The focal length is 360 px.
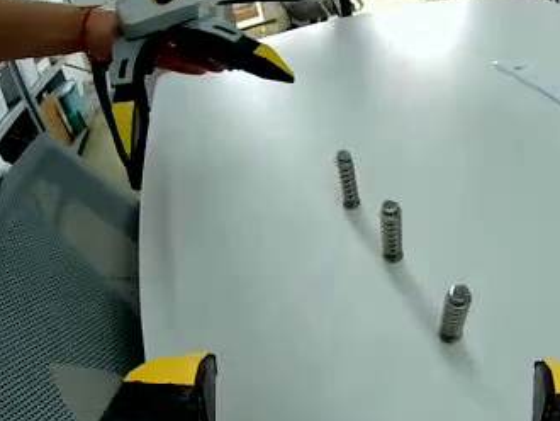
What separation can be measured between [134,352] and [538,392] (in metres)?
0.315

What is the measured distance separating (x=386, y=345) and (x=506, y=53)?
0.570 meters

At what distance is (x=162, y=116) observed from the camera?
1.941ft

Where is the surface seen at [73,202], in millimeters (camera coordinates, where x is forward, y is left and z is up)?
(358, 235, 5)

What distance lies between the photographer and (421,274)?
26.0 centimetres

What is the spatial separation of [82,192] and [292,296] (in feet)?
0.888

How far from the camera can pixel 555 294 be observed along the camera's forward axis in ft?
0.679

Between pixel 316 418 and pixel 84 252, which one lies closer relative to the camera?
pixel 316 418

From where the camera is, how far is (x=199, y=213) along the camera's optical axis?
0.379 m

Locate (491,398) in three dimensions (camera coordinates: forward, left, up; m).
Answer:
(0.177, -0.125, -0.123)

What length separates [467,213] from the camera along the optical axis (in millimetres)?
289

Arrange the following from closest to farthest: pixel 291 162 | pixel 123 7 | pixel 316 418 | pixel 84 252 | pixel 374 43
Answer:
pixel 316 418 < pixel 123 7 < pixel 84 252 < pixel 291 162 < pixel 374 43

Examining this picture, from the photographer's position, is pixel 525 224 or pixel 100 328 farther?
pixel 100 328

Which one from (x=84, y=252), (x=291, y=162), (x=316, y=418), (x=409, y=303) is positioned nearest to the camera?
(x=316, y=418)

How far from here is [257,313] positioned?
10.84 inches

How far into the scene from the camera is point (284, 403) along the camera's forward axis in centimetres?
21.8

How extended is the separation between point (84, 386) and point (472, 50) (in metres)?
0.725

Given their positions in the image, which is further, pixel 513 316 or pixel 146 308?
pixel 146 308

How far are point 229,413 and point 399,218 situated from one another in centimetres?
18.4

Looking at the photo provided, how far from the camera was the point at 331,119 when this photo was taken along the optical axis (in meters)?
0.450

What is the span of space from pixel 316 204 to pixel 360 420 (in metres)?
0.204

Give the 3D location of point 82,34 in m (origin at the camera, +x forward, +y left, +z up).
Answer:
(0.326, 0.234, 0.185)

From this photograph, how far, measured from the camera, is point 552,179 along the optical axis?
285 millimetres
